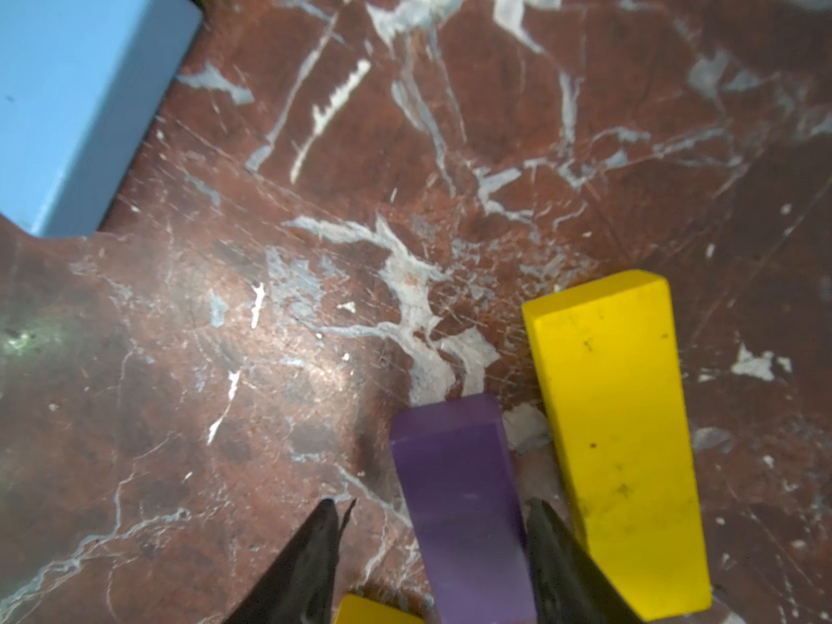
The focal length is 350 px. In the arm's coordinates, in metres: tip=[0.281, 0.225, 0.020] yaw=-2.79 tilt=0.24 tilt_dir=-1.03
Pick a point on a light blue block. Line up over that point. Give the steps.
Light blue block: pixel (62, 70)
Going straight down, the gripper lands at: (433, 512)
Offset right in the picture ≈ -0.076 m
Offset up in the picture ≈ 0.099 m
Picture right, in the arm's axes = (cos(yaw), sin(yaw)) = (cos(-2.79), sin(-2.79)) = (-0.939, -0.344)
Picture up, in the arm's axes = (-sin(yaw), cos(yaw)) = (0.344, -0.939)
Move = offset right · picture right + offset up · picture up = -0.076 · (-0.939, -0.344) + 0.099 · (0.344, -0.939) = (0.105, -0.067) m
Target = tip + move = (0.281, 0.225) + (0.105, -0.067) = (0.386, 0.158) m
Distance to move = √(0.105² + (-0.067)²) = 0.125 m
Lined up before moving (within 0.02 m)? 0.125 ≥ 0.02, so no
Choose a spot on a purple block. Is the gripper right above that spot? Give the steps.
Purple block: pixel (446, 438)
Going straight down, the gripper lands at: (433, 512)
Offset right in the picture ≈ 0.004 m
Offset up in the picture ≈ 0.022 m
Picture right, in the arm's axes = (cos(yaw), sin(yaw)) = (cos(-2.79), sin(-2.79)) = (-0.939, -0.344)
Picture up, in the arm's axes = (-sin(yaw), cos(yaw)) = (0.344, -0.939)
Move = offset right · picture right + offset up · picture up = 0.004 · (-0.939, -0.344) + 0.022 · (0.344, -0.939) = (0.004, -0.022) m
Target = tip + move = (0.281, 0.225) + (0.004, -0.022) = (0.285, 0.203) m
Distance to move = √(0.004² + (-0.022)²) = 0.022 m
Lined up (within 0.02 m)? 0.022 ≥ 0.02, so no
